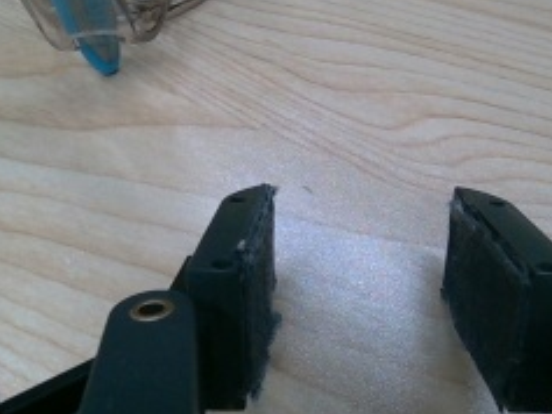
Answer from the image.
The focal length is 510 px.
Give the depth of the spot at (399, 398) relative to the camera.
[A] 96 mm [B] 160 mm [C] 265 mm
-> [A] 96 mm
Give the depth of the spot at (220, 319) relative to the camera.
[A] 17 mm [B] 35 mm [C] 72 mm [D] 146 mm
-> [C] 72 mm
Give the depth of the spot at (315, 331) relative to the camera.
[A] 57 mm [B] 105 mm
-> [B] 105 mm
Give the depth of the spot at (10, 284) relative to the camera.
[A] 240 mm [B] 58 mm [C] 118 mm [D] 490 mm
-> [C] 118 mm
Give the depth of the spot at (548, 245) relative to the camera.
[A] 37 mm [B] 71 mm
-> [B] 71 mm
